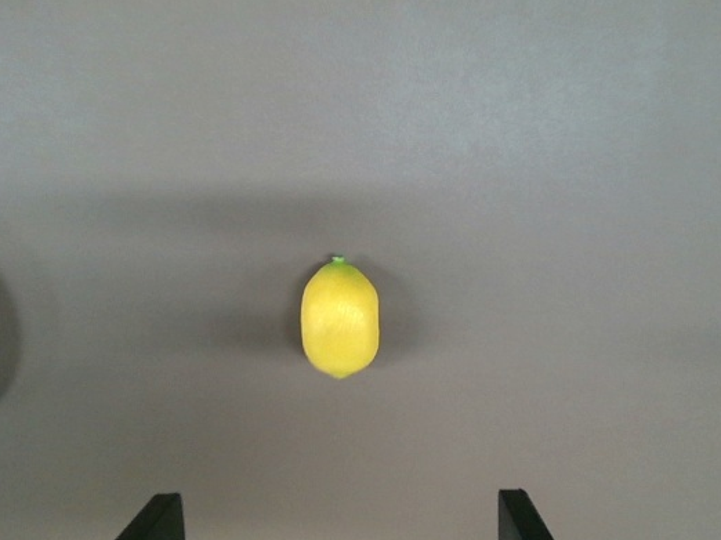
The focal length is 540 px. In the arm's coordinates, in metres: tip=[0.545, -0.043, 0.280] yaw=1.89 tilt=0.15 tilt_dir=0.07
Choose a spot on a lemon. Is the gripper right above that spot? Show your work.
Lemon: at (339, 304)
Spot straight below the gripper: (371, 299)
Offset right in the picture ≈ -0.023 m
Offset up in the picture ≈ -0.001 m
Picture right, in the arm's axes = (cos(yaw), sin(yaw)) = (cos(1.89), sin(1.89)) = (-0.314, 0.949)
Picture up, in the arm's axes = (-sin(yaw), cos(yaw)) = (-0.949, -0.314)
Move = offset right × picture right + offset up × picture up = -0.023 × (-0.314, 0.949) + (-0.001) × (-0.949, -0.314) = (0.008, -0.022) m
Goal = tip + move = (0.545, -0.043) + (0.008, -0.022) = (0.553, -0.065) m
Distance to move = √(0.008² + (-0.022)²) = 0.023 m
Lined up (within 0.02 m)? 0.023 ≥ 0.02, so no
